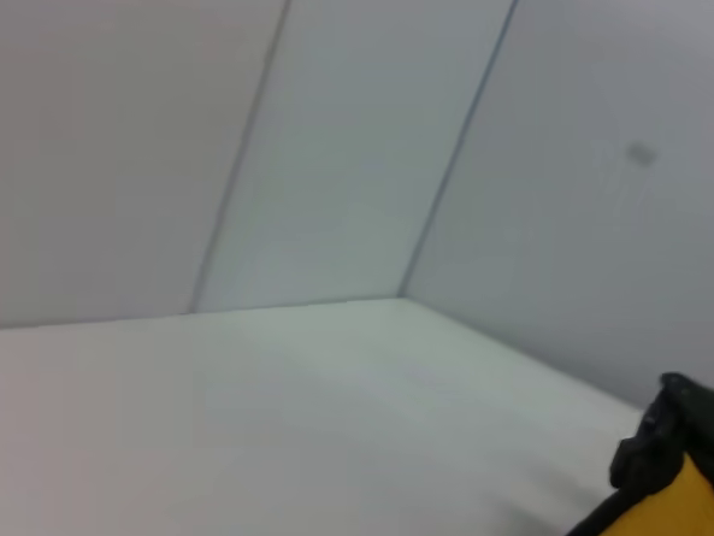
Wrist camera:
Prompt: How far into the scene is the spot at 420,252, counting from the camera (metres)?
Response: 0.920 m

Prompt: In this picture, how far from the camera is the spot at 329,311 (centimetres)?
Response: 77.1 cm

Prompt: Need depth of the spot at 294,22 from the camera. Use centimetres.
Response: 58.2 cm

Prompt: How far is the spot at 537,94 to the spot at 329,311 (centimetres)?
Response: 35.5 cm

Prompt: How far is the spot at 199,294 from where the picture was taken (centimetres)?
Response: 63.1 cm

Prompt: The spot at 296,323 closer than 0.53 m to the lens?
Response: No

